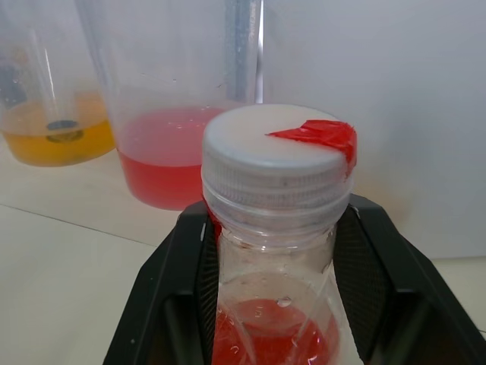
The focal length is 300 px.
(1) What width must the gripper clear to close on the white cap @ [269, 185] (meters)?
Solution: 0.032
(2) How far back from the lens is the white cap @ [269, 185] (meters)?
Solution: 0.060
